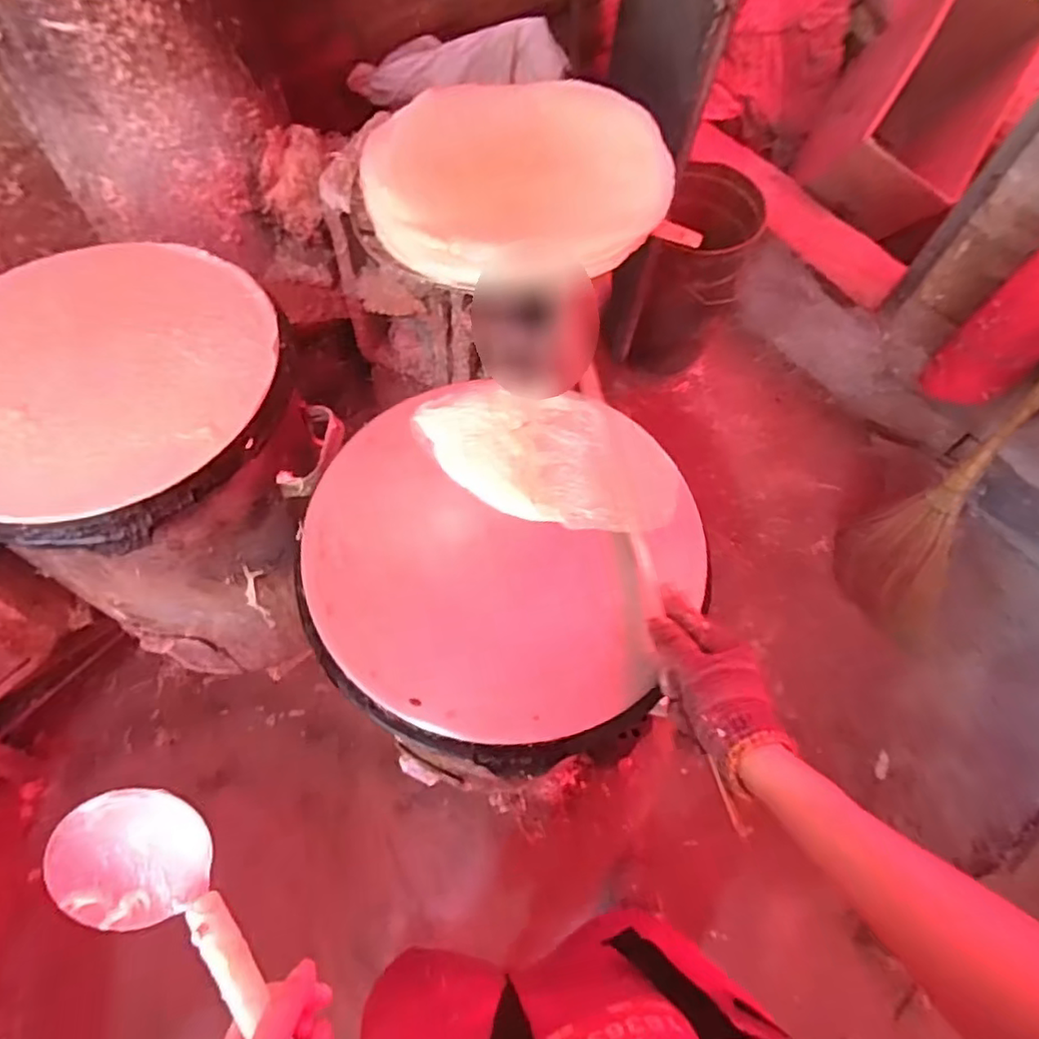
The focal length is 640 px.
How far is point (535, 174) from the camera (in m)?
0.775
